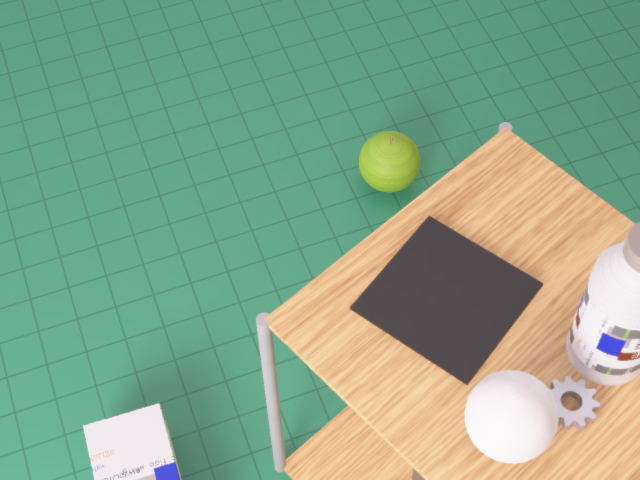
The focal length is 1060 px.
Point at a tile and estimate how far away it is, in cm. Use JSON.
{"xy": [447, 299], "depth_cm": 72.9}
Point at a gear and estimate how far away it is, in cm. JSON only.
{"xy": [581, 397], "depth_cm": 68.1}
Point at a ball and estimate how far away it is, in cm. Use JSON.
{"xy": [511, 416], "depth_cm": 62.5}
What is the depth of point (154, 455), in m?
0.889
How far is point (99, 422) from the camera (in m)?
0.906
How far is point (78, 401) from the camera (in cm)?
98.6
